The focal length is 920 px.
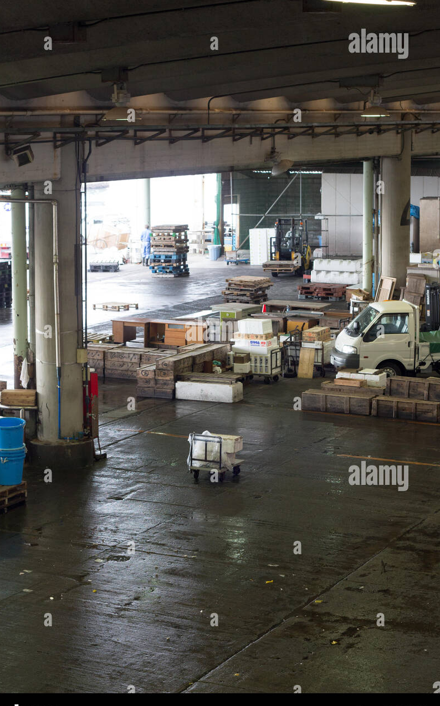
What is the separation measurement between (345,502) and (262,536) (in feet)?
5.59

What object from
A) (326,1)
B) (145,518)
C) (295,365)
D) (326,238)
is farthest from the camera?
(326,238)

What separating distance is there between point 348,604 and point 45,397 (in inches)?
275

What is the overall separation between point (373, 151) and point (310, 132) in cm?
382

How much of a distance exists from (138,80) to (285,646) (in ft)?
28.1

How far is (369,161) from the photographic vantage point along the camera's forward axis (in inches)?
1086

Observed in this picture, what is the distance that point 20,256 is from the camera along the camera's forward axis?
53.4ft

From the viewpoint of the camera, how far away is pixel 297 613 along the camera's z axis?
918cm

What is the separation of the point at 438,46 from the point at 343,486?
711cm

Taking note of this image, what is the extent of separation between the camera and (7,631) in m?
8.87

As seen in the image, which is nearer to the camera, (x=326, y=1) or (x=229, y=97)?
(x=326, y=1)

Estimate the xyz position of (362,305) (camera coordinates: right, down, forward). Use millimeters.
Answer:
(3913, -1320, 25357)

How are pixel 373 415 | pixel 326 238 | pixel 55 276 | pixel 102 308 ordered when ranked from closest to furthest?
pixel 55 276, pixel 373 415, pixel 102 308, pixel 326 238

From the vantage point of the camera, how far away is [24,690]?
7.75 metres

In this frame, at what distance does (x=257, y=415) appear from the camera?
17.3 meters

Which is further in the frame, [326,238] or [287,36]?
[326,238]

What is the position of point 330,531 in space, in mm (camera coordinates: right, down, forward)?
(1369, 2217, 11441)

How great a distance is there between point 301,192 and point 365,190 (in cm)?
2207

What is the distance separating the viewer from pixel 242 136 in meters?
20.7

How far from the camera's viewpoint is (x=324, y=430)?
53.3ft

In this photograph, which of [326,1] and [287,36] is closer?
[326,1]

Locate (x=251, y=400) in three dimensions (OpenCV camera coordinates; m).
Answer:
(0.63, 0.96, 18.58)

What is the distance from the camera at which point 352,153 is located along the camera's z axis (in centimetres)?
2524
